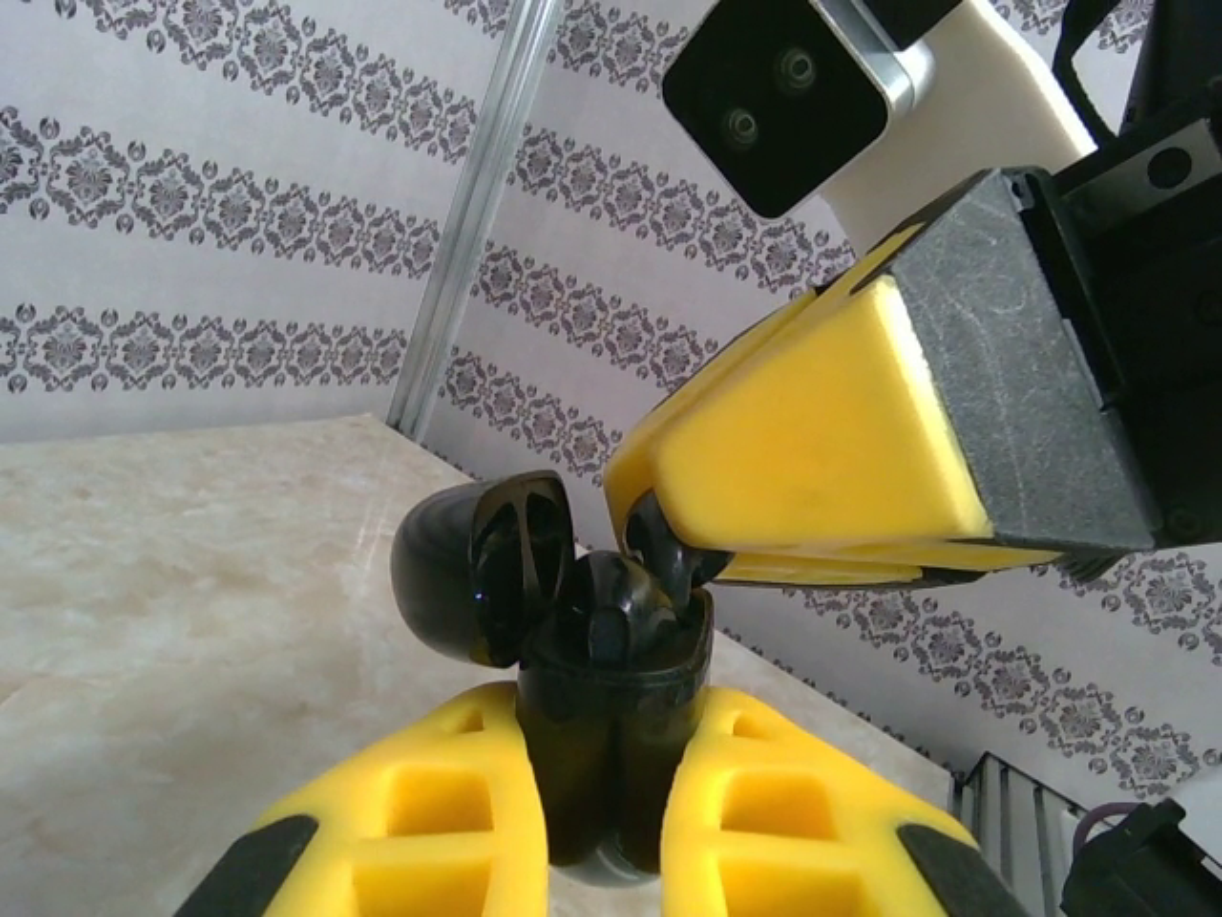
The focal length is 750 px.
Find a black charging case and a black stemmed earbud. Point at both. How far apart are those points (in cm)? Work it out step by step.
Black charging case: pixel (611, 734), depth ≈ 7.5 cm
Black stemmed earbud: pixel (655, 541), depth ≈ 10.3 cm
Offset in the image plane ≈ 1.8 cm
Depth offset = 10.3 − 7.5 = 2.8 cm
Straight-line distance = √(offset in the image plane² + depth offset²) = √(1.8² + 2.8²) = 3.3 cm
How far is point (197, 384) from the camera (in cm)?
69.2
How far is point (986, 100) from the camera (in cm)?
14.2
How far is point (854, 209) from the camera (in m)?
0.166
